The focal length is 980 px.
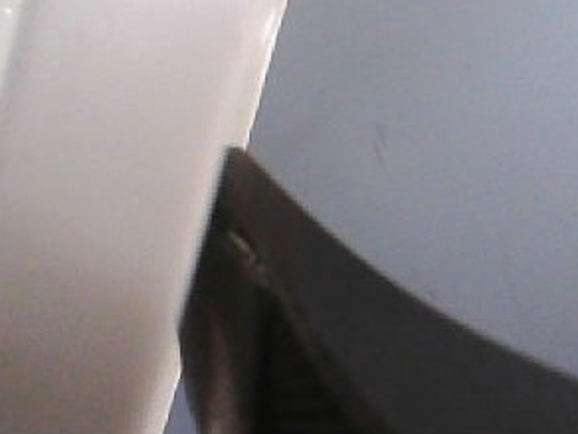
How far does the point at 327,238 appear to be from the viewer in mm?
102

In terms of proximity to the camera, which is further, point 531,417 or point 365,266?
point 365,266

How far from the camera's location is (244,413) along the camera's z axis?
9.8cm

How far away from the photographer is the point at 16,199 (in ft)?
0.29

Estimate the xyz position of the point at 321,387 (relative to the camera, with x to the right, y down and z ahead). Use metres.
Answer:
(0.002, 0.013, 0.074)

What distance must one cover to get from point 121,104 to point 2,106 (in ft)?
0.04

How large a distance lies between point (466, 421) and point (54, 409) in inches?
1.58

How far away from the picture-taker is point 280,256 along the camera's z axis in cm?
9.5

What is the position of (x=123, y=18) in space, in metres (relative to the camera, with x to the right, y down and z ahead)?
(-0.015, -0.018, 0.089)

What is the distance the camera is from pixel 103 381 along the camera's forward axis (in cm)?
8.9

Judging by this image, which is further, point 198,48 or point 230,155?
point 230,155

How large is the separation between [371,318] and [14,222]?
0.109ft

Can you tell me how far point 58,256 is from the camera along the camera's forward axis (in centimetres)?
8.9

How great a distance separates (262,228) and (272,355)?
1.7 centimetres

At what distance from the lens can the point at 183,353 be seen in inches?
4.59

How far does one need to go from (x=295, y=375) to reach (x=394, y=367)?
10 millimetres

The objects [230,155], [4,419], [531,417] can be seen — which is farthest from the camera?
[230,155]

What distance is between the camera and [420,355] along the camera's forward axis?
0.255ft

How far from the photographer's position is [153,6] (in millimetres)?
89

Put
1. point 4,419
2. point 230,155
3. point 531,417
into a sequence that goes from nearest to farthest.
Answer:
point 531,417
point 4,419
point 230,155

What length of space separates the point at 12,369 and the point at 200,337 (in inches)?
1.21

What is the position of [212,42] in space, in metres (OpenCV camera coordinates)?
(-0.007, -0.016, 0.090)
